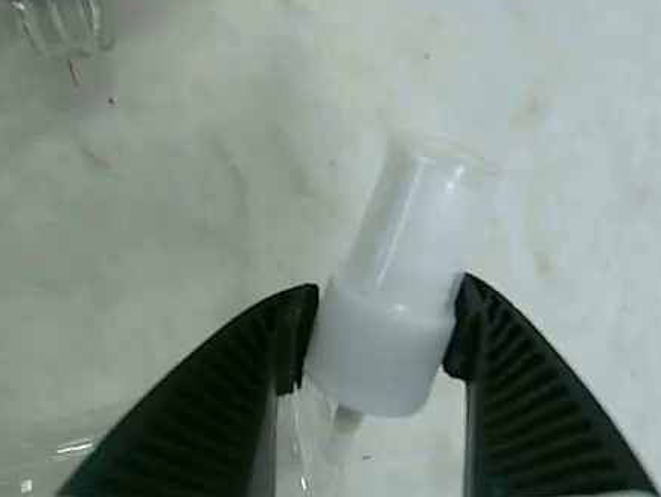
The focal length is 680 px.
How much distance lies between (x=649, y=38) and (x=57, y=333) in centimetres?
17.0

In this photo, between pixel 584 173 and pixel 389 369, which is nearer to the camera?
pixel 389 369

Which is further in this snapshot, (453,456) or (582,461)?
(453,456)

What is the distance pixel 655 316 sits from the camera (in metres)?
0.167

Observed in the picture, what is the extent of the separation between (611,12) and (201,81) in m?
0.103

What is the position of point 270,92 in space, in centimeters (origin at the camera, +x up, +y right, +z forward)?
(4.0, -1.5, 17.7)

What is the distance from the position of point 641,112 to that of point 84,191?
5.66 inches

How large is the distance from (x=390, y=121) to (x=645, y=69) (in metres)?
0.063

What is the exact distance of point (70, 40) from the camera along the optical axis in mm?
181

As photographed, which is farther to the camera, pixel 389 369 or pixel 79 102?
pixel 79 102

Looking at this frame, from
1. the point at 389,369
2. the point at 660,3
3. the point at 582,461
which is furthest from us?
the point at 660,3

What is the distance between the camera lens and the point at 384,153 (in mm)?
172

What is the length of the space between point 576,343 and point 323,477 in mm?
76

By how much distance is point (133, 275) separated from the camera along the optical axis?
0.616 feet

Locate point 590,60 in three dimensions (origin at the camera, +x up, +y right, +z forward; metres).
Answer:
(0.046, 0.063, 0.162)

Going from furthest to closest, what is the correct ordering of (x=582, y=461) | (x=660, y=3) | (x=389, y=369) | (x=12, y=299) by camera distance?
(x=12, y=299)
(x=660, y=3)
(x=389, y=369)
(x=582, y=461)

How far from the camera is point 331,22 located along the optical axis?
17.2cm

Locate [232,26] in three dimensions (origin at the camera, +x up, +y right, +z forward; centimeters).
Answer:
(5.6, -2.5, 17.6)

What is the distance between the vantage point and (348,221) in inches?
6.95

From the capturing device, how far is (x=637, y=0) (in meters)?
0.158

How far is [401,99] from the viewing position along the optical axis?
0.561ft

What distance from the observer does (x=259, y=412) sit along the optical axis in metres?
0.101

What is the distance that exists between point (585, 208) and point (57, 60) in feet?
0.461
